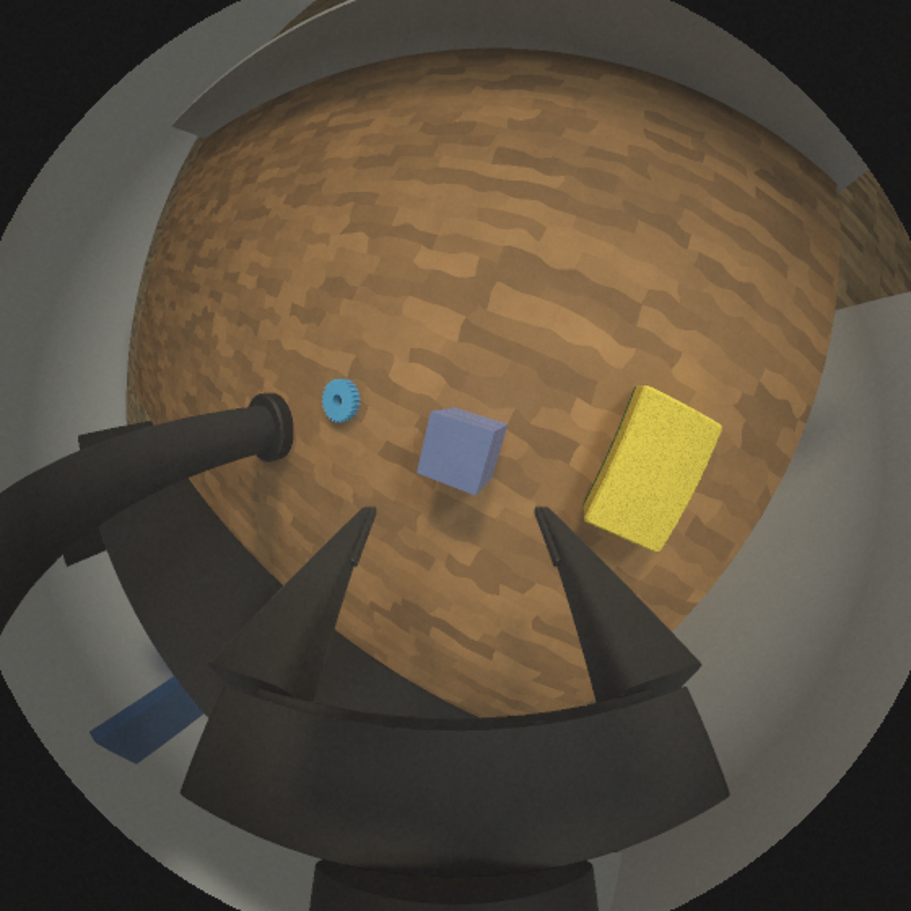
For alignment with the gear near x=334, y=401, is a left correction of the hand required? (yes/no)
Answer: yes
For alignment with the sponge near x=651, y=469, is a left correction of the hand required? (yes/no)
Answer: no
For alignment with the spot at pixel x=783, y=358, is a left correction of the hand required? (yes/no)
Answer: no
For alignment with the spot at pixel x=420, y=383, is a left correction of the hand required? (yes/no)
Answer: yes
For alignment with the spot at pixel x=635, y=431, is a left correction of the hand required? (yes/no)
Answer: no
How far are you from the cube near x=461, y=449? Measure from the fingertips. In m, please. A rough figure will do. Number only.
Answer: 0.08
